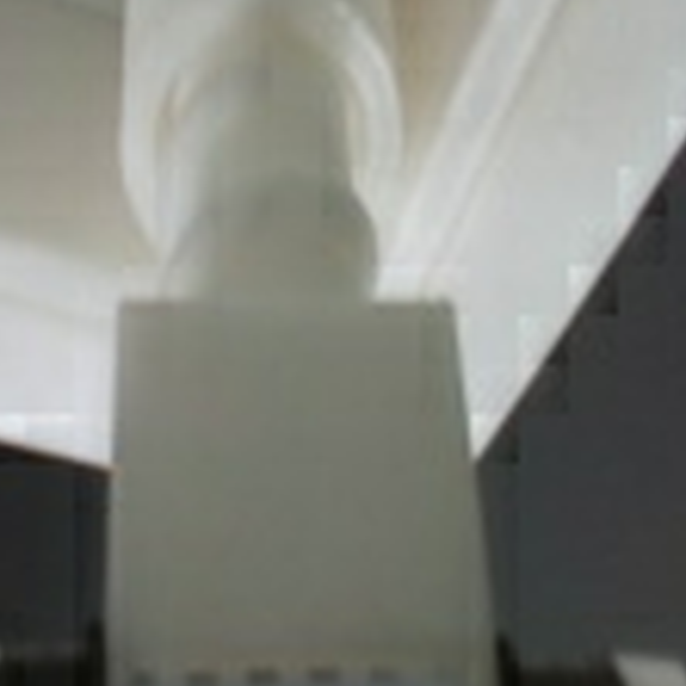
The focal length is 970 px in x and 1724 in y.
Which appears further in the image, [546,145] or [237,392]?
[546,145]

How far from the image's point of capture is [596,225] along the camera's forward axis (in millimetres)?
126

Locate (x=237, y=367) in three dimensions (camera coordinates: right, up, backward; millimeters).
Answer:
(-8, -1, -77)

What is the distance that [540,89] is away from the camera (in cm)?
11.4

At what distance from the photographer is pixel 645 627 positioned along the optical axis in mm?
256

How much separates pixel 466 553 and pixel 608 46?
0.048 m

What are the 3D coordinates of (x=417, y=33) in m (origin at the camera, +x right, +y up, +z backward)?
(0.009, 0.022, -0.122)

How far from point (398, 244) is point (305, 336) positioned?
0.049m

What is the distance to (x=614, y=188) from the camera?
123 millimetres

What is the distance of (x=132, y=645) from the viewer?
2.84 inches

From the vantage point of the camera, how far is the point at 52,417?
0.446 feet

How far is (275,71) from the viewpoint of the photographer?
0.280ft

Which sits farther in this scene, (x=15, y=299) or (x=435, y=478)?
(x=15, y=299)

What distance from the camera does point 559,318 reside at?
13.6 cm

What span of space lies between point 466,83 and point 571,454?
0.361ft

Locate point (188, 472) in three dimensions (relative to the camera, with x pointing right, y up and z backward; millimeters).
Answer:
(-12, -6, -75)

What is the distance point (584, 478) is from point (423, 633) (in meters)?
0.149

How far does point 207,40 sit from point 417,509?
3.0cm

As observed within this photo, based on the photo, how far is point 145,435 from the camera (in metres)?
0.075
